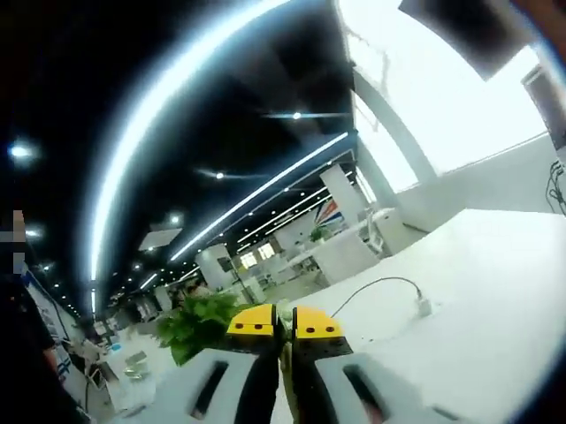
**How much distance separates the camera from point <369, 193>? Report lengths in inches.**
197.4

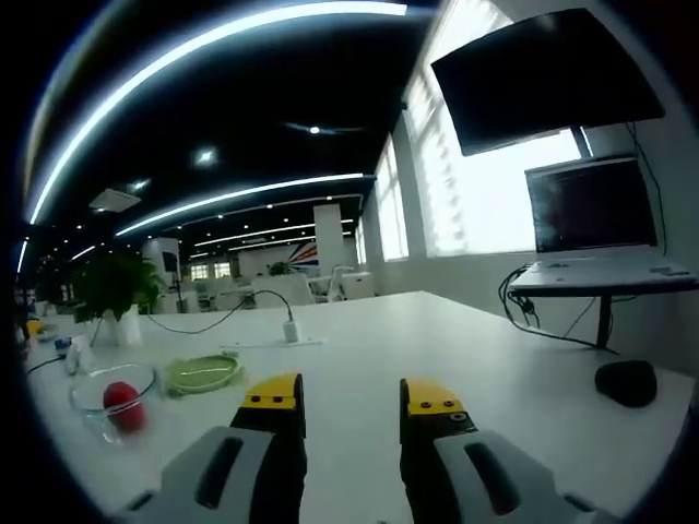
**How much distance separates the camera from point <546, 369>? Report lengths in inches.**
8.9

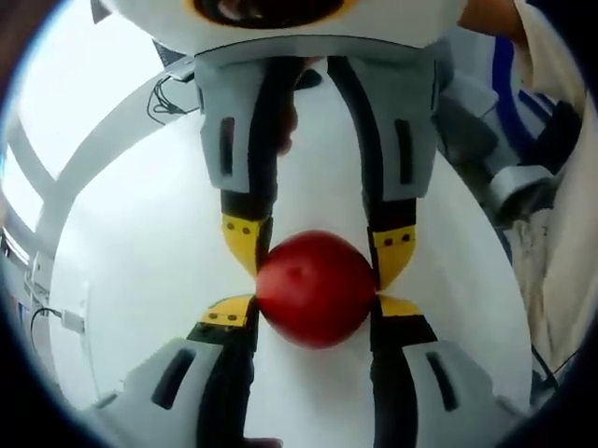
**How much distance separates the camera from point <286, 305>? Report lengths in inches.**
3.8

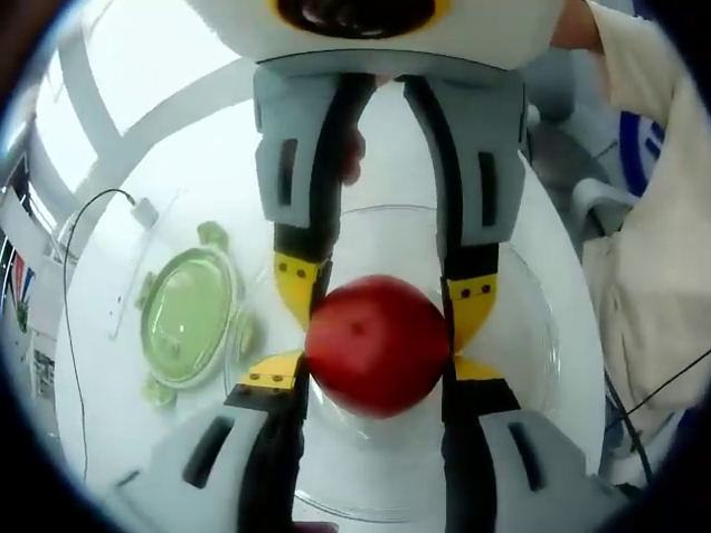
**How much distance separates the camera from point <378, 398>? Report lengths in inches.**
3.6

